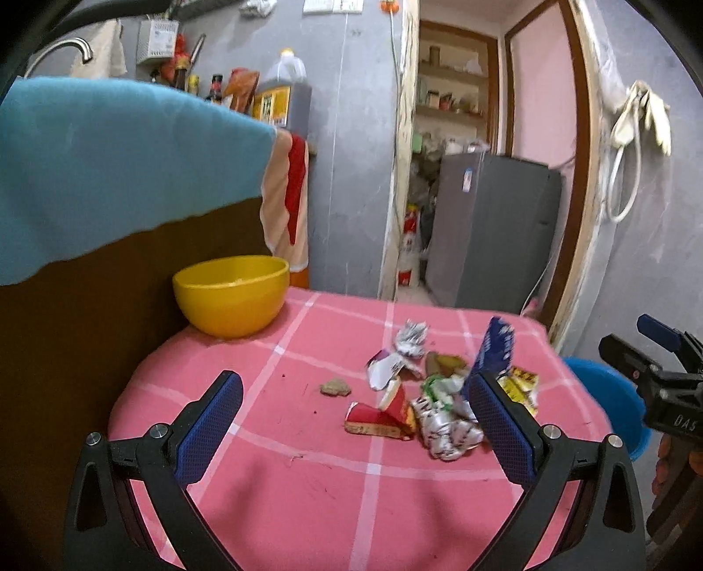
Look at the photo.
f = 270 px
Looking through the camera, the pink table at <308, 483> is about one hundred thirty-eight millimetres away.
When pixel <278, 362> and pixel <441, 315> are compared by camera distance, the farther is pixel <441, 315>.
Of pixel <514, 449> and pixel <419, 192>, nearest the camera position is pixel <514, 449>.
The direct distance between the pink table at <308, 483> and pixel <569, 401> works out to two hundred fifty-one millimetres.
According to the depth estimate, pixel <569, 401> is one hundred eighty-nine millimetres from the camera.
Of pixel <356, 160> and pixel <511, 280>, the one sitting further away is pixel <511, 280>.
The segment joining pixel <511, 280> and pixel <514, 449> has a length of one thousand two hundred sixty-five millimetres.
